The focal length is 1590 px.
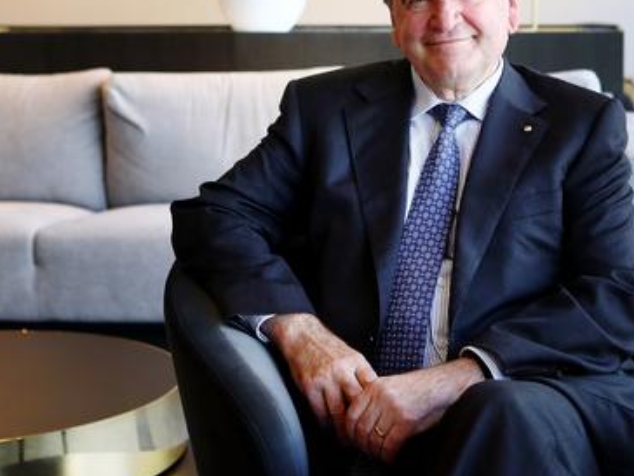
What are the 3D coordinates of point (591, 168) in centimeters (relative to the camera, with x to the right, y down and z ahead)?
(44, -11, 252)

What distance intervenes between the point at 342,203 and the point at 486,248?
269mm

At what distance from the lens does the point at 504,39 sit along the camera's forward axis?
264cm

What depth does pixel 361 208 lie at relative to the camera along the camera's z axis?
262cm

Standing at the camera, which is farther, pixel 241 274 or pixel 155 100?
pixel 155 100

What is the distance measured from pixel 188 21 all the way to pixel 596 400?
9.30 meters

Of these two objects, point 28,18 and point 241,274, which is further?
point 28,18

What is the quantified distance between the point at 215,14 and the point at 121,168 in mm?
6184

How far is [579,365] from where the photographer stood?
92.6 inches

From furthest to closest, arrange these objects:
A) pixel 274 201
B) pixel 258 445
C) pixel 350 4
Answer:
pixel 350 4 → pixel 274 201 → pixel 258 445

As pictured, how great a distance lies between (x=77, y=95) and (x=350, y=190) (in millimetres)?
2757

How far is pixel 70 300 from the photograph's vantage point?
4738 millimetres

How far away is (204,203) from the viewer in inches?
106

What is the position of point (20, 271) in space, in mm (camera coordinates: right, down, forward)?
(-881, 97, 4760)

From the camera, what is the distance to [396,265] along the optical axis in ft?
8.40

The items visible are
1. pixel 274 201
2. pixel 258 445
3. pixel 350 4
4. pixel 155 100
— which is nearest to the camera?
pixel 258 445

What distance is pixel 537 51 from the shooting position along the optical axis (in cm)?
567

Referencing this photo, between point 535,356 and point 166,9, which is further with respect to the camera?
point 166,9

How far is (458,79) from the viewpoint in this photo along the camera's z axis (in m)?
2.63

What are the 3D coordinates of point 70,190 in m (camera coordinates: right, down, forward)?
(-0.80, -0.15, 5.19)

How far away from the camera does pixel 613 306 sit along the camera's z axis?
240 cm

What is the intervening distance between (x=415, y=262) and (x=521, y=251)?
174 millimetres

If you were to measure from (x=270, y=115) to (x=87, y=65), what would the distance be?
128cm
